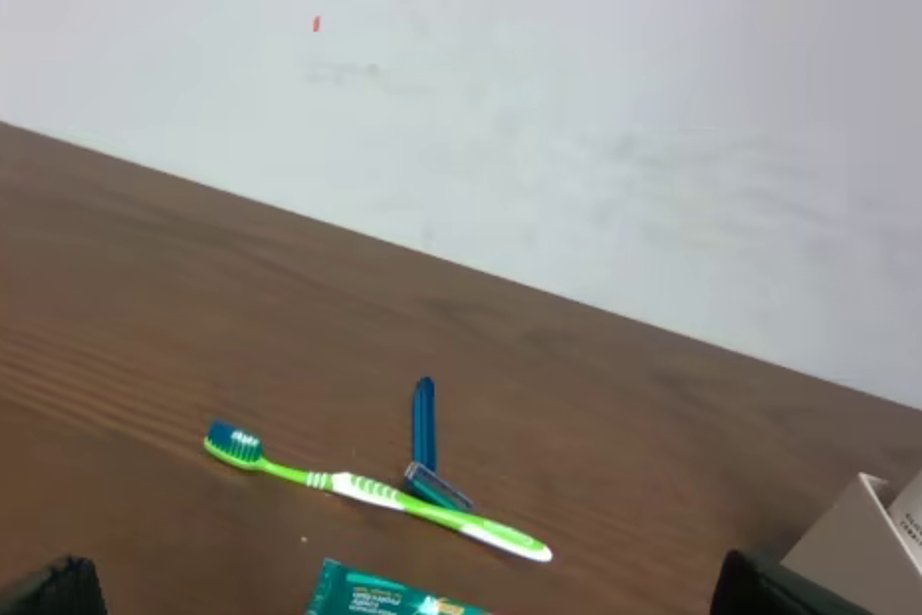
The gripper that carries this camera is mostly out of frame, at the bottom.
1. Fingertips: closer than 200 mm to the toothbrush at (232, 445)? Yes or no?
no
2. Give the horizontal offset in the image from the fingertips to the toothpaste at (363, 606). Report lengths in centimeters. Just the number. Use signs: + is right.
-1.2
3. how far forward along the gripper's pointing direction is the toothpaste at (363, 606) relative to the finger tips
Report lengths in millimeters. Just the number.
125
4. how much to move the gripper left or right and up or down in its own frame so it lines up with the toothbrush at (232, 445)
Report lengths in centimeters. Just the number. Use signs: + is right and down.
[-8.1, 11.2]
